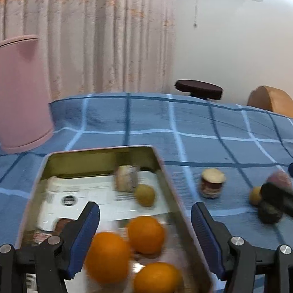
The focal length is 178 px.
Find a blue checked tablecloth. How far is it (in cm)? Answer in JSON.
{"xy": [229, 138], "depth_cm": 37.4}
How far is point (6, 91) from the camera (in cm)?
23.2
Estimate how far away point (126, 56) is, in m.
1.426
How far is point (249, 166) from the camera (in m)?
0.290
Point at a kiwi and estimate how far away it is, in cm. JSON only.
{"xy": [144, 195], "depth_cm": 20.1}
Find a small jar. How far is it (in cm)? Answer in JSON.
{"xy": [211, 182], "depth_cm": 21.3}
